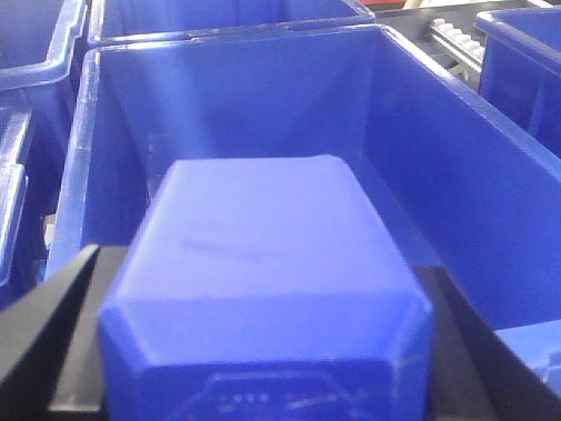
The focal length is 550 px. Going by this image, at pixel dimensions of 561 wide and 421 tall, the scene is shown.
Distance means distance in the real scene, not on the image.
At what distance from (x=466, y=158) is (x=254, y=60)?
270 millimetres

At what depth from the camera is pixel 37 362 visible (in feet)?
0.254

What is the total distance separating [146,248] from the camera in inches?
3.37

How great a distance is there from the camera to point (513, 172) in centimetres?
43.2

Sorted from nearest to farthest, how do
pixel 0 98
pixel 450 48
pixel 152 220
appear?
1. pixel 152 220
2. pixel 0 98
3. pixel 450 48

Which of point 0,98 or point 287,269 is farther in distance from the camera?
point 0,98

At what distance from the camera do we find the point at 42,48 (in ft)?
2.554

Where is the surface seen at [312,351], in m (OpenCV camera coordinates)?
(0.004, 0.017, 0.067)

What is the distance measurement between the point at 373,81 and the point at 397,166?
114 mm

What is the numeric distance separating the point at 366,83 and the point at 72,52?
344 mm

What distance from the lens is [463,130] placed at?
0.494 metres

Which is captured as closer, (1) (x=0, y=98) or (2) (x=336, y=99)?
(1) (x=0, y=98)

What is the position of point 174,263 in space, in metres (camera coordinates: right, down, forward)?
(-0.016, 0.008, 0.081)

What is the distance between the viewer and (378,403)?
69 mm

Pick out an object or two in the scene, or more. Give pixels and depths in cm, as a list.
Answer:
- deep blue bin (446, 158): 52.8 cm

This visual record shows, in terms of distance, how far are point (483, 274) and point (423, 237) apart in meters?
0.104

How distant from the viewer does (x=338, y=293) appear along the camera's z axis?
0.074 metres

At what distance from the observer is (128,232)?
0.544 meters
